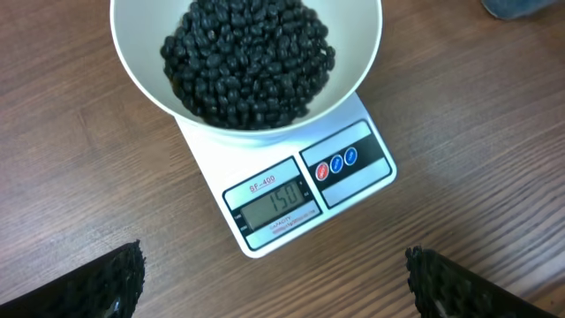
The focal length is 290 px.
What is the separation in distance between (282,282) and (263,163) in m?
0.104

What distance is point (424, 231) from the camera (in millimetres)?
263

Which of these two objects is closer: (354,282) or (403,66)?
(354,282)

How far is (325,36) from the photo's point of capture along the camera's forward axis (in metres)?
0.240

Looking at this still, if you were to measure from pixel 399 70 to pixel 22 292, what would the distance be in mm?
391

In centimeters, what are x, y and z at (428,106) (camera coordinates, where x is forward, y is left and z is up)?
(28.7, -14.5, 5.4)

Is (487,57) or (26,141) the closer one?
(26,141)

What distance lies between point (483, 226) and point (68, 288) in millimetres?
315

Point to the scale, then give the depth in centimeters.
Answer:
(358,199), 25.0 centimeters

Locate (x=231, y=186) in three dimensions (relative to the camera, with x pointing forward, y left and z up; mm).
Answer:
(238, 43, -22)

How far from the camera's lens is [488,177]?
0.910ft

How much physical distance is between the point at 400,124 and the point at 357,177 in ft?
0.254

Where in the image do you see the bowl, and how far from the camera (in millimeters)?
[141,75], 179 millimeters

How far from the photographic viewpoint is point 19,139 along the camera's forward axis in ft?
0.832

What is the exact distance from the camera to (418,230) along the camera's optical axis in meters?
0.263

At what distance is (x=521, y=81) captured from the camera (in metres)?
0.299

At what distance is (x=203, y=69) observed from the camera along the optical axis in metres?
0.216

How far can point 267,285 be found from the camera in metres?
0.246

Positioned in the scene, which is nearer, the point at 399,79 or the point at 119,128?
the point at 119,128
